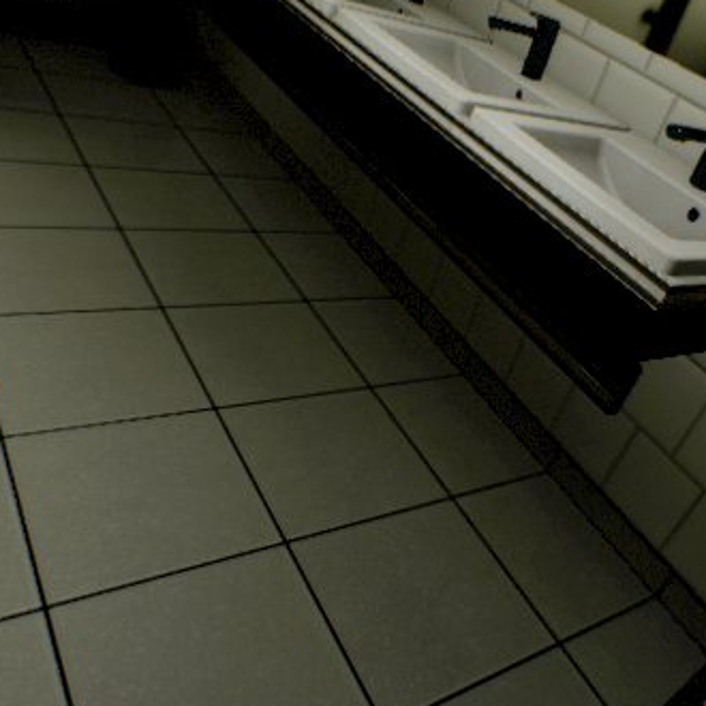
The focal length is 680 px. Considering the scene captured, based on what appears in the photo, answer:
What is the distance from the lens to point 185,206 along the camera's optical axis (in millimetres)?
2944

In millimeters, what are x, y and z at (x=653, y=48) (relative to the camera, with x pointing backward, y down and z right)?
(-1663, -749, 749)

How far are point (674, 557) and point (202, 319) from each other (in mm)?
1615

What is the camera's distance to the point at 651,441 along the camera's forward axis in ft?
5.71

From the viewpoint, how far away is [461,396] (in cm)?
231

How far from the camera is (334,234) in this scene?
121 inches

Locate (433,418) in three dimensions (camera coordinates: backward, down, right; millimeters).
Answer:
(-2177, 215, 267)

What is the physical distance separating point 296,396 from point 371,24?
1024 millimetres

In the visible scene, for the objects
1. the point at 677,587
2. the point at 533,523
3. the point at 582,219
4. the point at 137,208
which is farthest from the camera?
the point at 137,208

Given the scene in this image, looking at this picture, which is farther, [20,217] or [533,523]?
[20,217]

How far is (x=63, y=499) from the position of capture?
5.39 feet

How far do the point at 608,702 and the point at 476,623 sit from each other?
35 cm

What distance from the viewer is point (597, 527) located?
75.0 inches

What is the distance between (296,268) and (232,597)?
1.51 m

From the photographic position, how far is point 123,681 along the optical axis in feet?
4.33

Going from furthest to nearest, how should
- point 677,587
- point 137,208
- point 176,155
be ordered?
point 176,155
point 137,208
point 677,587

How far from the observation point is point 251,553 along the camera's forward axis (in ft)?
5.30

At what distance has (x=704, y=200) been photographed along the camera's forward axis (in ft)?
4.47

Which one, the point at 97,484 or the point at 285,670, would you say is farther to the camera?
the point at 97,484

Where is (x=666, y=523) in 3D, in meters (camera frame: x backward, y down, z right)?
(-1.71, 0.46, 0.85)

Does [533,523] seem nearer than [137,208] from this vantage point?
Yes

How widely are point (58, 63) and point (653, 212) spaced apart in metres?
3.38

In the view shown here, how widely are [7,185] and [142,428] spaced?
53.0 inches
